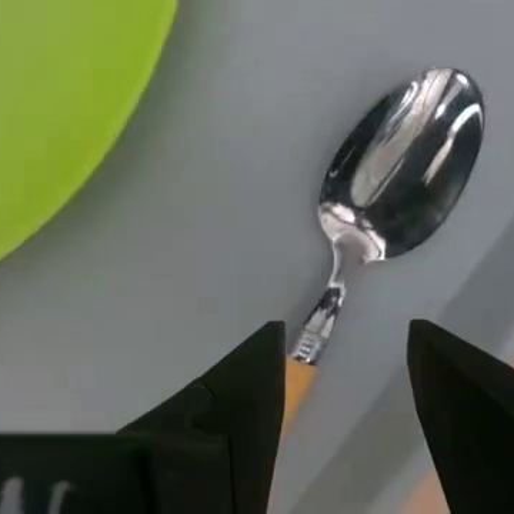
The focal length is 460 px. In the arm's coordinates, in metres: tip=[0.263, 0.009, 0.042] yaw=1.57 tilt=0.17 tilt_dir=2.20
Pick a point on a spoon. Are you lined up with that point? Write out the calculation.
Spoon: pixel (404, 159)
Spot straight below the gripper: (312, 277)
Error right in the picture ≈ 0.029 m
Error up in the picture ≈ 0.039 m
Picture right, in the arm's axes = (cos(yaw), sin(yaw)) = (cos(1.57), sin(1.57)) = (0.001, 1.000)
Picture up, in the arm's axes = (-sin(yaw), cos(yaw)) = (-1.000, 0.001)
Move = error right · picture right + error up · picture up = 0.029 · (0.001, 1.000) + 0.039 · (-1.000, 0.001) = (-0.039, 0.029) m
Goal = tip + move = (0.263, 0.009) + (-0.039, 0.029) = (0.224, 0.038) m
Length of the move = √((-0.039)² + 0.029²) = 0.049 m
Lined up (within 0.02 m)? 0.049 ≥ 0.02, so no
